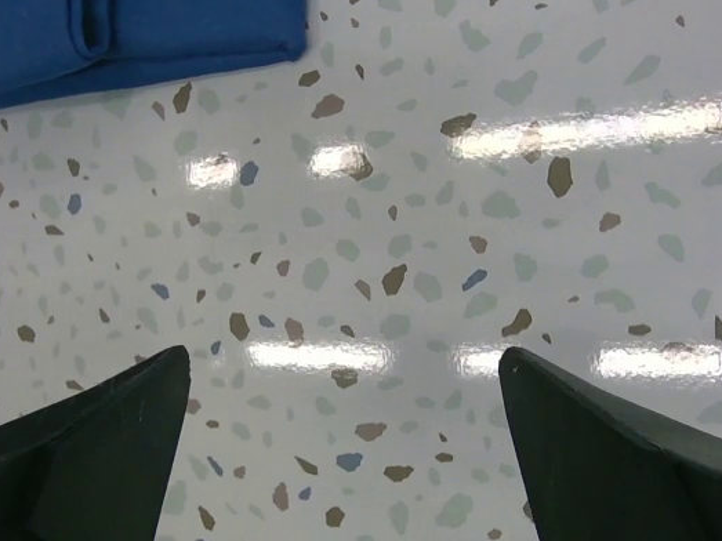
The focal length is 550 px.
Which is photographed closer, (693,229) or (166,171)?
(693,229)

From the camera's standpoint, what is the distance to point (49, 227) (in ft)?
1.305

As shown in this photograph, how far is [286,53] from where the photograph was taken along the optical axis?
318mm

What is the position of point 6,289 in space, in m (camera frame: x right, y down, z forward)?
(-0.280, 0.015, 0.418)

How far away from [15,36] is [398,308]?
27.7 cm

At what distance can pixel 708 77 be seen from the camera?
0.261 m

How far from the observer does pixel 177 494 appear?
0.386 meters

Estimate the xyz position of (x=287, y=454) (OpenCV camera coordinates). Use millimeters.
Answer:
(-48, 122, 352)

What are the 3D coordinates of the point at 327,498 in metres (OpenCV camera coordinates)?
(-0.022, 0.149, 0.347)

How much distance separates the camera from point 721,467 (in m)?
0.068

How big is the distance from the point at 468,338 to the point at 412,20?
178 mm

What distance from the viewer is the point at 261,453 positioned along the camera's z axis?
14.11 inches

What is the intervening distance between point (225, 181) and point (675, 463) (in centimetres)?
31.3

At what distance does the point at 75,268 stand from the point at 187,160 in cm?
12.7

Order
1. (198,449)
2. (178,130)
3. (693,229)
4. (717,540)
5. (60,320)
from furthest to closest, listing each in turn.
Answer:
(60,320) → (198,449) → (178,130) → (693,229) → (717,540)

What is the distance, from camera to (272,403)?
351mm

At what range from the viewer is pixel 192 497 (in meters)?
0.382

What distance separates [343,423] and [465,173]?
16.7 cm

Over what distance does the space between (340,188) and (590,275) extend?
0.146m

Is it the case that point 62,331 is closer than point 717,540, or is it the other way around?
point 717,540

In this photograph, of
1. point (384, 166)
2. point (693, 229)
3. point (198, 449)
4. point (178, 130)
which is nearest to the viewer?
point (693, 229)

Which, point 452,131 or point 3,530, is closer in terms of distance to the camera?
point 3,530

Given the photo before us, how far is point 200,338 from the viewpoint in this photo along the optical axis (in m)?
0.365
